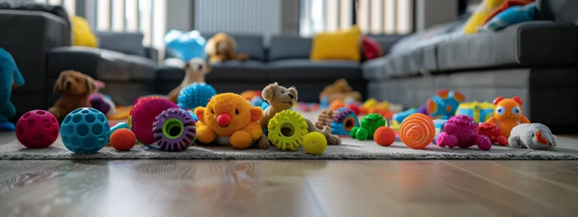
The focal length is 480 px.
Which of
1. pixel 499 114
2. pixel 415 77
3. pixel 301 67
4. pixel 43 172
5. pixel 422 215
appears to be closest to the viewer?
pixel 422 215

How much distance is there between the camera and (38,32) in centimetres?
236

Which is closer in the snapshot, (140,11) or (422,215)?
(422,215)

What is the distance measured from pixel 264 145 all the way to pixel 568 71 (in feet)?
4.12

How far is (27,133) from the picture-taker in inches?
52.1

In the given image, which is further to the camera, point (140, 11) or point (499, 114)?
point (140, 11)

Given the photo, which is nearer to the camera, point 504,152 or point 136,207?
point 136,207

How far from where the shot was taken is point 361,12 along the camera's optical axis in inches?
244

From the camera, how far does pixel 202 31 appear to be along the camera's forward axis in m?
6.05

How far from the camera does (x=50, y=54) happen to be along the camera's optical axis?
8.02 ft

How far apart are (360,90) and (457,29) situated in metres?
1.08

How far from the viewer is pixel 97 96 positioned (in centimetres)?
236

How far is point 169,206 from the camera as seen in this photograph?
0.71m

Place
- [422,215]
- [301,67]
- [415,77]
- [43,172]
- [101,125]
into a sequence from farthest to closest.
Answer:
[301,67], [415,77], [101,125], [43,172], [422,215]

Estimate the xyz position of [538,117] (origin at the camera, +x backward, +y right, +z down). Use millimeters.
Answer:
(-1818, 946, 36)

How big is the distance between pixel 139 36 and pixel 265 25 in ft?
6.46

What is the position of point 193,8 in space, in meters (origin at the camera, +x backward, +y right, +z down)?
(-6.01, -1.19, -1.25)

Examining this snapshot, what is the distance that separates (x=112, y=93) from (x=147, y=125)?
68.3 inches

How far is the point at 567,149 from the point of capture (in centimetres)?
136

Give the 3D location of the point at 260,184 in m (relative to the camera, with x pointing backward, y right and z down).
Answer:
(-0.86, -0.05, 0.14)

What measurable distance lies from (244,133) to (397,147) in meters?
0.45

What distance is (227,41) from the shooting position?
4477 mm

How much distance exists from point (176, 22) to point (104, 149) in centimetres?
476
